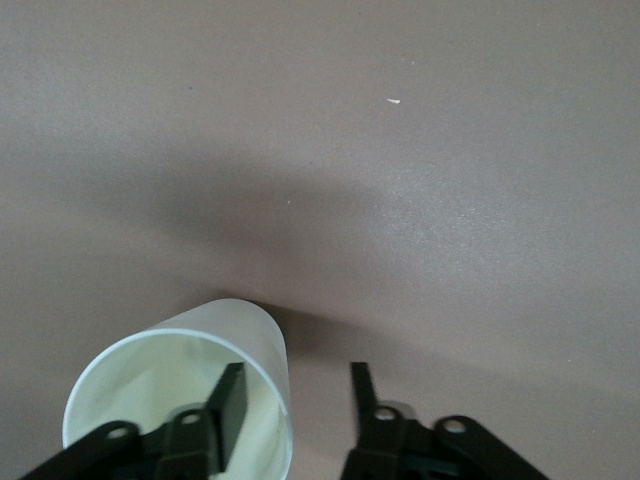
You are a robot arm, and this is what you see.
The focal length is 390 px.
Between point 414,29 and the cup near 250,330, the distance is 16 cm.
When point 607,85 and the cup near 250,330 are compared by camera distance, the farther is point 607,85.
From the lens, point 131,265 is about 20 cm away.
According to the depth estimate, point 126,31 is 19 cm from the camera.
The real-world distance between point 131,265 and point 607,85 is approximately 26 cm.
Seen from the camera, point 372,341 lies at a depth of 20 cm.
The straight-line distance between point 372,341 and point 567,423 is 11 cm.
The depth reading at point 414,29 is 19 cm.
